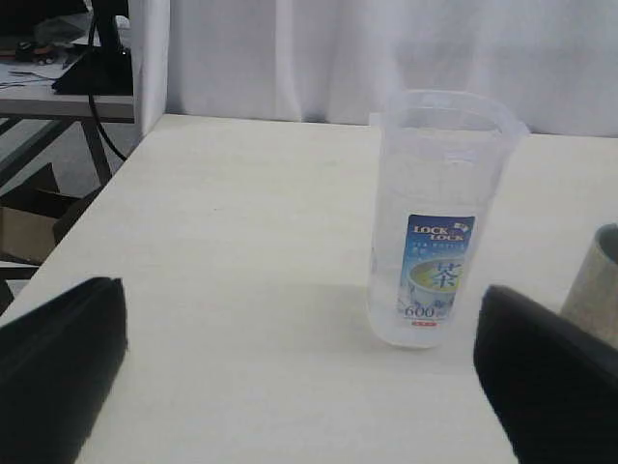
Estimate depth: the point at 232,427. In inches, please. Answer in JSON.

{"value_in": 11.4}

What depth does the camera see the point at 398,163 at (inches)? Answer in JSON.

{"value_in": 10.7}

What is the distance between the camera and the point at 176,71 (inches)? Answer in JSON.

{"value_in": 25.7}

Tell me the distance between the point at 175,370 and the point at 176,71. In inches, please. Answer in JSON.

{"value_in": 17.9}

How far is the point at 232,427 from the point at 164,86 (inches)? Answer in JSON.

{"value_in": 19.5}

